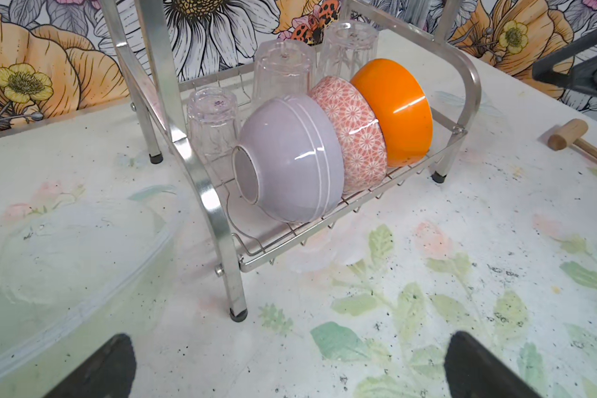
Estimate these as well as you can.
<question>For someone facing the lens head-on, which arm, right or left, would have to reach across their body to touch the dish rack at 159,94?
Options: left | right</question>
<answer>left</answer>
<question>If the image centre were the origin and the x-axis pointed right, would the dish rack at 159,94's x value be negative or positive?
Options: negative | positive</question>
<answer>negative</answer>
